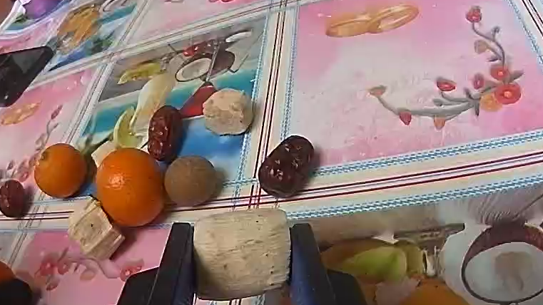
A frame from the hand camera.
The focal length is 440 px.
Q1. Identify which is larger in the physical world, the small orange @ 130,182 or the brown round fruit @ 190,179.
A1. The small orange

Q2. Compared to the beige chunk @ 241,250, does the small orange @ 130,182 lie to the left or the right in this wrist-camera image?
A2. Left

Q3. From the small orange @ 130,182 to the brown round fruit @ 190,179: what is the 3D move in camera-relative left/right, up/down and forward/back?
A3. Right 2.5 centimeters / up 0.1 centimeters / forward 0.4 centimeters

